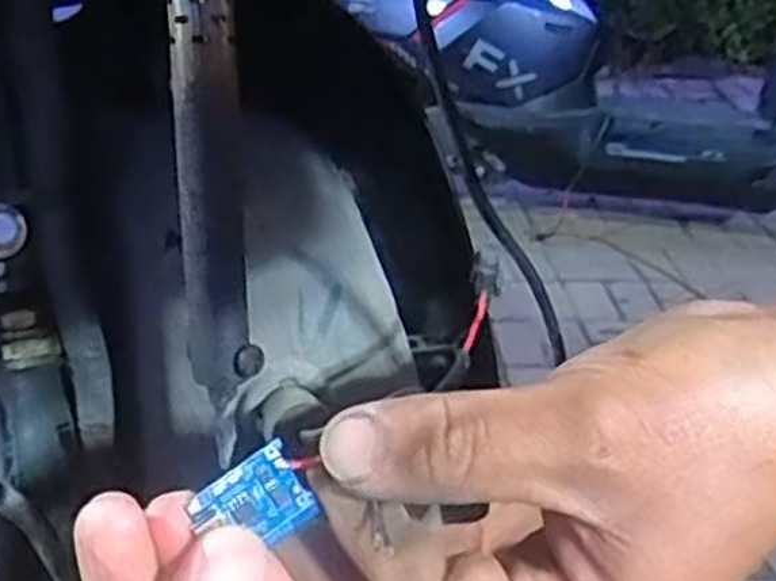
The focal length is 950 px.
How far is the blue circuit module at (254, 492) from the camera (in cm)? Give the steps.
Opposite edges: (197, 533), (299, 469)
Actual size ≈ 2.8 cm
Size in pixels = sqrt((299 - 197)^2 + (533 - 469)^2) = 120 px
Distance from the camera = focal length * actual size / size in pixels = 950 * 2.8 / 120 = 22.2 cm
